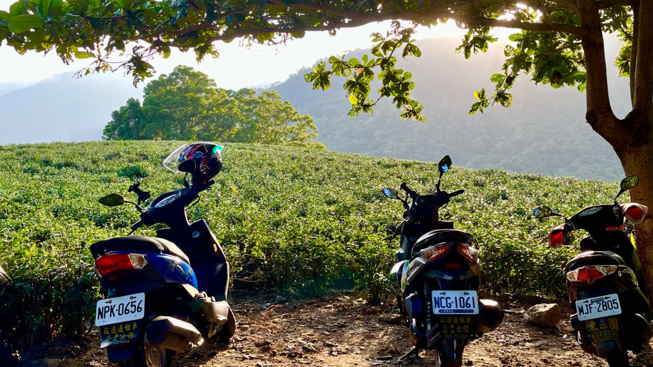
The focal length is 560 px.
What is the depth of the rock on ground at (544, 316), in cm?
516.8
